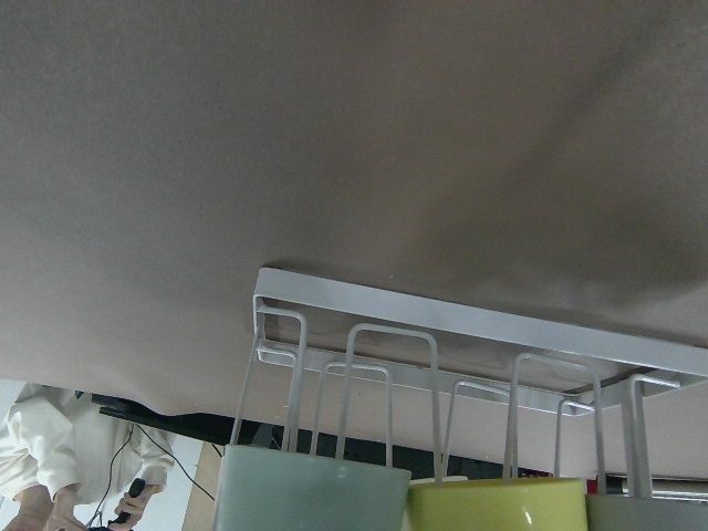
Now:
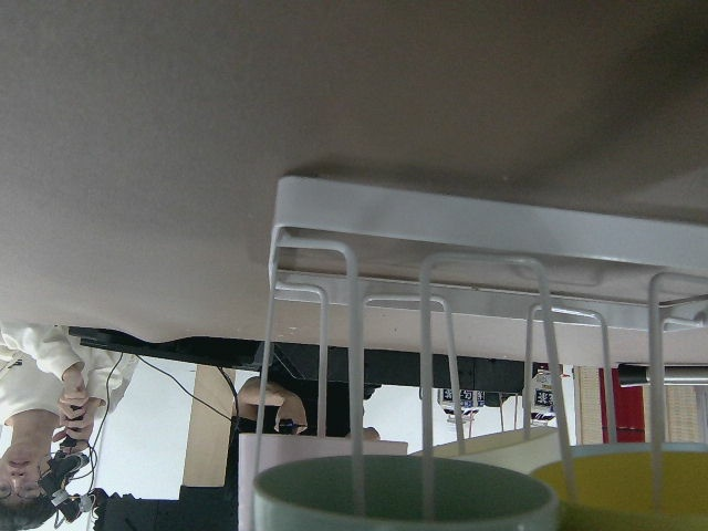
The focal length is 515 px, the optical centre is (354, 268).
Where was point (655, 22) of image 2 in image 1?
[423, 204]
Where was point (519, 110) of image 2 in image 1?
[383, 238]
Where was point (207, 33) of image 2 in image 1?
[223, 195]
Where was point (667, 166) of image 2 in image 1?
[483, 275]
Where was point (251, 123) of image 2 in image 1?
[245, 236]
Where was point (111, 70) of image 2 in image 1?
[175, 206]
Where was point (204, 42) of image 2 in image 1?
[221, 198]
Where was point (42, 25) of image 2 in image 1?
[147, 186]
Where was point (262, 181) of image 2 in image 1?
[253, 270]
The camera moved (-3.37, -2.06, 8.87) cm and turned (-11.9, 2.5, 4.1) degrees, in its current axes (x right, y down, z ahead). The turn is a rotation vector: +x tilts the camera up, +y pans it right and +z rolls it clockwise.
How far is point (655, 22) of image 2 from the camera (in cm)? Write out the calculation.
Same point in image 1: (423, 204)
Lens distortion: small
With the camera's turn undone = (423, 204) rotated by (11.9, -2.5, -4.1) degrees = (394, 87)
Shift in x = 394 - 655 = -261 px
Pixels from centre = 394 - 354 = 40 px
Depth = (focal length * move right - pixels from centre * move ahead) / shift = (515 * (-3.37) - 40 * 8.87) / (-261) = (-1735.55 - 354.8) / (-261) = -2090.35 / (-261) = 8.0 cm
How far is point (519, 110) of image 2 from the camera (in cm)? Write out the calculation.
Same point in image 1: (383, 238)
Lens distortion: small
With the camera's turn undone = (383, 238) rotated by (11.9, -2.5, -4.1) degrees = (355, 127)
Shift in x = 355 - 519 = -164 px
Pixels from centre = 355 - 354 = 1 px
Depth = (focal length * move right - pixels from centre * move ahead) / shift = (515 * (-3.37) - 1 * 8.87) / (-164) = (-1735.55 - 8.87) / (-164) = -1744.42 / (-164) = 10.6 cm
